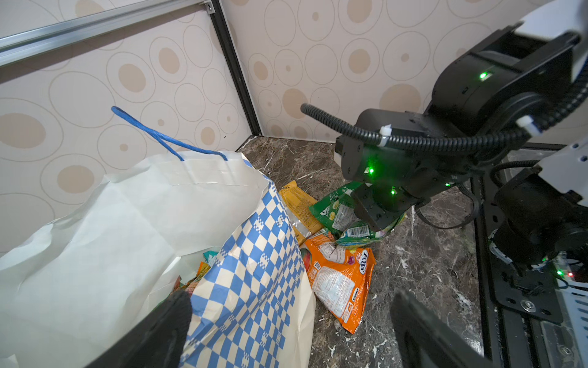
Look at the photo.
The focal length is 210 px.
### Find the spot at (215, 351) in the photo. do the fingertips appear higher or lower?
higher

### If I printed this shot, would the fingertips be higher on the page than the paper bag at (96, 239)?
no

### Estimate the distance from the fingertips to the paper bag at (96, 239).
13.1 inches

